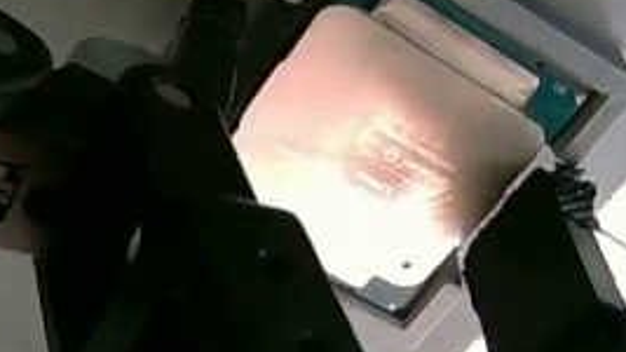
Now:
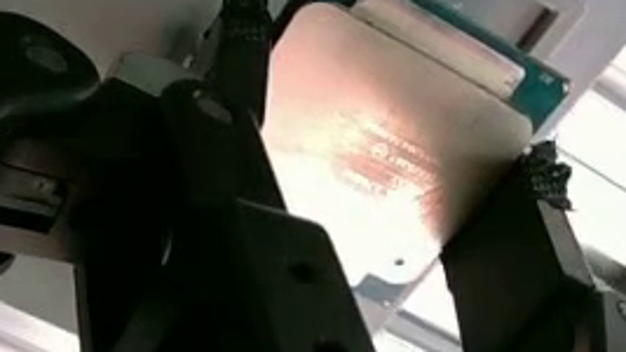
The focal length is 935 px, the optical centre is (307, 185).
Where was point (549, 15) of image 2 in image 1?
[597, 94]
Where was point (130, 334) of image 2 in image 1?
on the gripper
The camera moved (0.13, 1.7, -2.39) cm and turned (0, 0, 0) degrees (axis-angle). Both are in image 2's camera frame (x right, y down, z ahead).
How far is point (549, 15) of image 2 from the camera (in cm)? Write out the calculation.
Same point in image 1: (597, 94)
Lens distortion: small
Corrected for the turn = (597, 94) rotated by (0, 0, 0) degrees = (597, 94)
Shift in y = 94 - 15 = 79 px
Pixels from centre = 94 - 185 = -91 px
Depth = (focal length · move down - pixels from centre · move ahead) / shift = (935 · 1.7 - (-91) · (-2.39)) / 79 = (1589.5 - 217.49) / 79 = 1372.01 / 79 = 17.4 cm
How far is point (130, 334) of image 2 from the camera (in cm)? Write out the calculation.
Same point in image 1: it moves with the camera, so can't triangulate
Depth ≈ 9.8 cm
